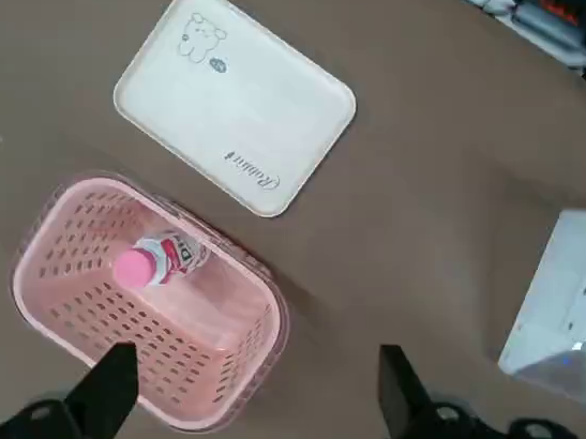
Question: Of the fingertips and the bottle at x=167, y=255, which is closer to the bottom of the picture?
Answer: the fingertips

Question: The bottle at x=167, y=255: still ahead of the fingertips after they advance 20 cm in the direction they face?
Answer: yes

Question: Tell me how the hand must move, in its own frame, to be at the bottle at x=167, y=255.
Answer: left 0.122 m, down 0.030 m and forward 0.294 m

